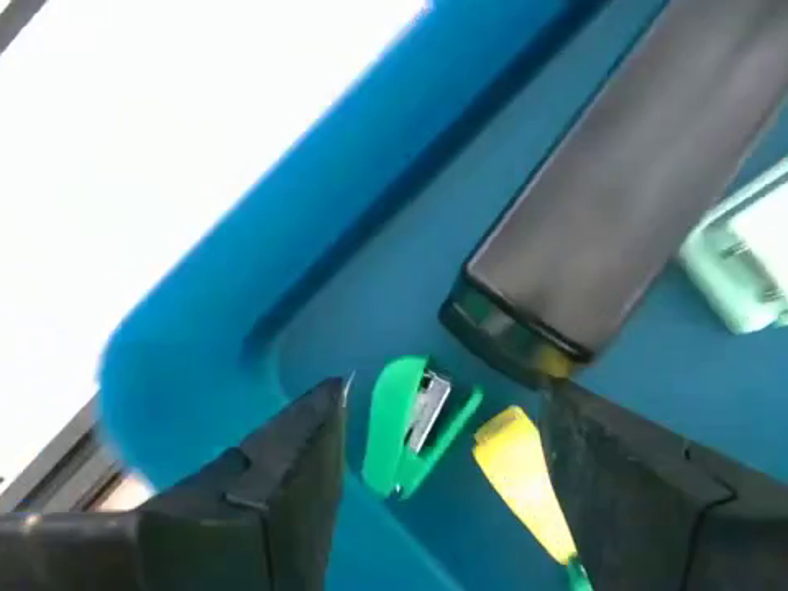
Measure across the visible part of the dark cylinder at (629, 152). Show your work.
True size: about 2.6 cm
Edge pixels: (581, 115), (706, 210)
Size in the image = sqrt((706 - 581)^2 + (210 - 115)^2) = 157 px
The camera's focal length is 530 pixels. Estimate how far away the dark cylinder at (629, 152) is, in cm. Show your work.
Distance from the camera = focal length * true size / size in the image = 530 * 2.6 / 157 = 8.8 cm
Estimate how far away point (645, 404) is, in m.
0.142
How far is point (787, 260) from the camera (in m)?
0.107
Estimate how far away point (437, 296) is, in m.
0.153
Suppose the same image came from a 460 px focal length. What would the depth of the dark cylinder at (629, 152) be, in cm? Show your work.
Distance from the camera = focal length * true size / size in the image = 460 * 2.6 / 157 = 7.6 cm
